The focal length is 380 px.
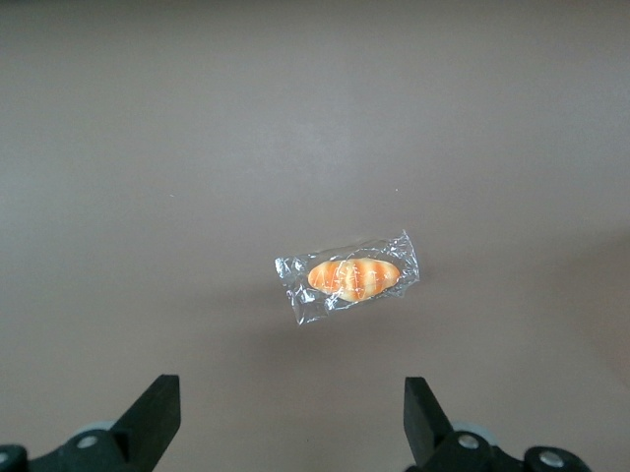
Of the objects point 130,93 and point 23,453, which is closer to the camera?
point 23,453

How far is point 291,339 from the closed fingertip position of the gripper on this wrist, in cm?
44.8

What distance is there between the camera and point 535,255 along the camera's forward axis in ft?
1.91

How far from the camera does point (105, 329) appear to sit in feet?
1.96

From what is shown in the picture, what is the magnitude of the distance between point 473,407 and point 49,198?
2.415 ft

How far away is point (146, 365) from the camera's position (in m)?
0.60

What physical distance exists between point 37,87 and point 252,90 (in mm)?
312

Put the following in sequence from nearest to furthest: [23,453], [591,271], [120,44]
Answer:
1. [23,453]
2. [120,44]
3. [591,271]

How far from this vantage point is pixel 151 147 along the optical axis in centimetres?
56.3

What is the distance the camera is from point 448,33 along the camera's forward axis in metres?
0.55

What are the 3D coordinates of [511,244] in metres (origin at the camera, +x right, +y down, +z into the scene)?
(0.296, 0.005, 0.581)

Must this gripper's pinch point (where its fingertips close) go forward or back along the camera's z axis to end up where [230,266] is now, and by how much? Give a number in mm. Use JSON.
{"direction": "forward", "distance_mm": 421}

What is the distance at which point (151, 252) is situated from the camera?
582 mm

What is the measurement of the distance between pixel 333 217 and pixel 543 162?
1.066 feet

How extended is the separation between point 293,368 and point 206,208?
283 mm

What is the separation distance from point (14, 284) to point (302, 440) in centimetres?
51.5

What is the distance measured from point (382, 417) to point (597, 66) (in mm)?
619

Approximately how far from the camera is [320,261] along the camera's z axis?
1.904ft

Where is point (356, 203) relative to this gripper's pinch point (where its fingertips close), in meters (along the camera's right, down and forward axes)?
(0.071, -0.110, 0.410)

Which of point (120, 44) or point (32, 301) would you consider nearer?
point (120, 44)

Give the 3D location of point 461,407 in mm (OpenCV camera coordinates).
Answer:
(230, 268, 610)

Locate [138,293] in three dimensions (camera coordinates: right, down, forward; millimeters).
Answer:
(-278, 81, 590)

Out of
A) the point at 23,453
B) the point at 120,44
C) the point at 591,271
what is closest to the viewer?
the point at 23,453

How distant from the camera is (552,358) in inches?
23.74

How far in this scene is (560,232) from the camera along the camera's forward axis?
579mm

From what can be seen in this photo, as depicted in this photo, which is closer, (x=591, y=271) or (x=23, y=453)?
(x=23, y=453)

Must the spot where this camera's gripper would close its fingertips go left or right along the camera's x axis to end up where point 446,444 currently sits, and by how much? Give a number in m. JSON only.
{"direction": "right", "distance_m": 0.047}
